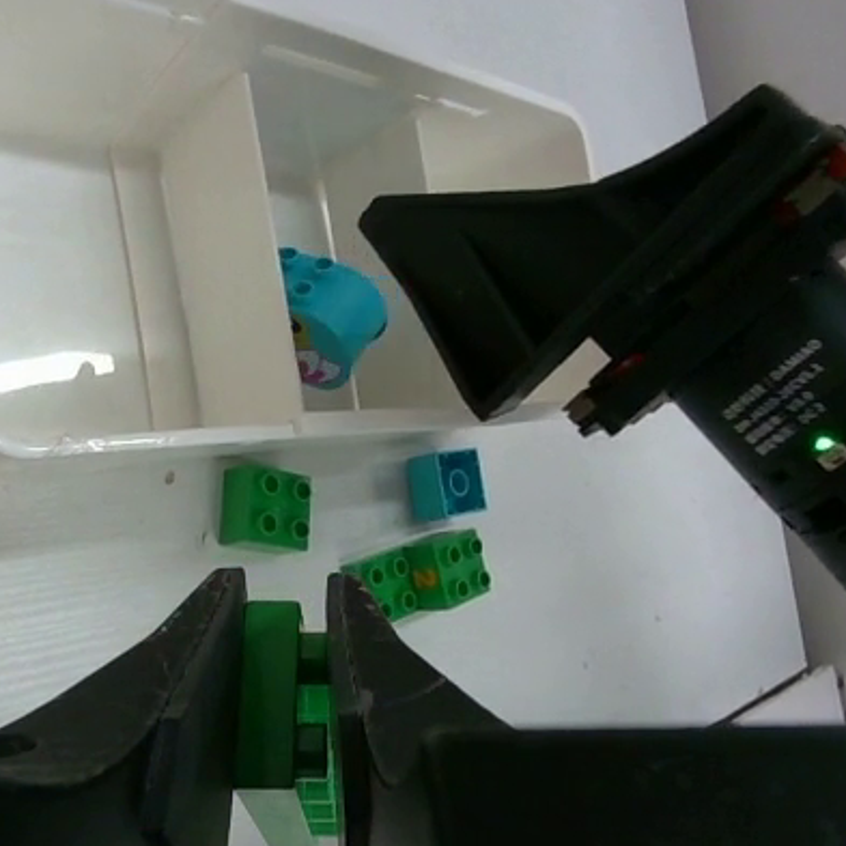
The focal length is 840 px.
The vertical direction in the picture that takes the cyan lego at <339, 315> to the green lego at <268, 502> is down.
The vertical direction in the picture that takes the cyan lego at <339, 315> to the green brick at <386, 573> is down.
